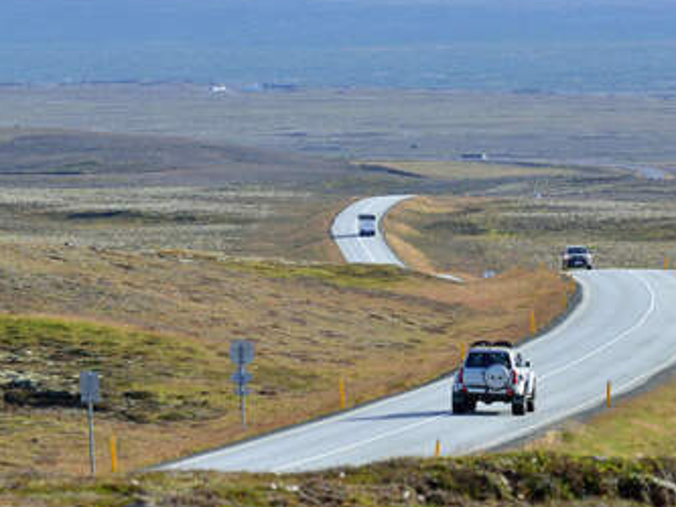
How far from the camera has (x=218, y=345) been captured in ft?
192

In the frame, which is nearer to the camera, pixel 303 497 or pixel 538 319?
pixel 303 497

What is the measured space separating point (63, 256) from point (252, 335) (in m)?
14.7

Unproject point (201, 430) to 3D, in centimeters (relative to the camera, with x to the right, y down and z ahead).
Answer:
(-369, 482, 4476)

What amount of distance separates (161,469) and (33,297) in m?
29.5

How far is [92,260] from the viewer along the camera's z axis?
7328 cm

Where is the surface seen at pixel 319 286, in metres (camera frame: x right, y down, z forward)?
(-0.86, 1.57, 77.15)

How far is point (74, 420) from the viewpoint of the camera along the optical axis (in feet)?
149

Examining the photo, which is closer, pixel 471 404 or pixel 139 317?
pixel 471 404

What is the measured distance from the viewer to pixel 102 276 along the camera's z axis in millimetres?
69450

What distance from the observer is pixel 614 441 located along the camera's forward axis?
131ft

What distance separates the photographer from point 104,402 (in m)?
47.6

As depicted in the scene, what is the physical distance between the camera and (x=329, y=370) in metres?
56.4

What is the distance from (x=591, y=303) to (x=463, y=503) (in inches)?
1590

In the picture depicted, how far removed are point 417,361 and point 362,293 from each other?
61.8 ft

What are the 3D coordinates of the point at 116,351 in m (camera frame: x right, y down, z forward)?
(-7.23, 3.22, 53.90)

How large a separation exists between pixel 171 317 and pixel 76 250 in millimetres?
13828

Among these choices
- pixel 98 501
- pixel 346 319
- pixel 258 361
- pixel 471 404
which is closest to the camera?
pixel 98 501

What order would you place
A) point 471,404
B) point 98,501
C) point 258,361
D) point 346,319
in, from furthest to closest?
point 346,319, point 258,361, point 471,404, point 98,501

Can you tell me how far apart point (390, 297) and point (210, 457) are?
128 ft

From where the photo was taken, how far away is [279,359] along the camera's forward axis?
5758cm

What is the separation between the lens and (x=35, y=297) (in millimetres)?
63254

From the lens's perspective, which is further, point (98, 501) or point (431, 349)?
point (431, 349)
